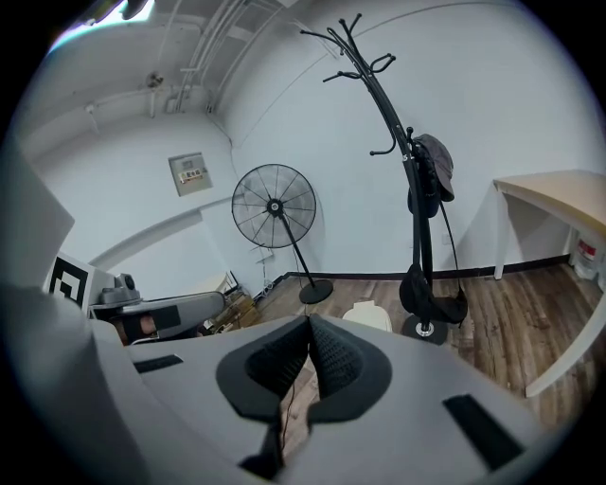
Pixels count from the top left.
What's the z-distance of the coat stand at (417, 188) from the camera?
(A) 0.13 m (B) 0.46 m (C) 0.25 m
(B)
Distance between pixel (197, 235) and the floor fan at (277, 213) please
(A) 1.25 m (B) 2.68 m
(A)
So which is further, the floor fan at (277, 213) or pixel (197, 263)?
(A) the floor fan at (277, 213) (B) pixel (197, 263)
(B)
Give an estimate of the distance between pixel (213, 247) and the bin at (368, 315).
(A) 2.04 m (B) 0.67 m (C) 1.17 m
(A)
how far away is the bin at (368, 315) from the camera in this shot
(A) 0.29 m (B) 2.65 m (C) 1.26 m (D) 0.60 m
(D)
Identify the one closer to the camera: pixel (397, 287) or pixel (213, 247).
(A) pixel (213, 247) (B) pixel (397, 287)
(B)
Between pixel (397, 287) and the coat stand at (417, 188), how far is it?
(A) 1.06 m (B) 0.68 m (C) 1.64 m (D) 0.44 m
(A)
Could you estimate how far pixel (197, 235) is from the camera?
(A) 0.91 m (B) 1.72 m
(B)
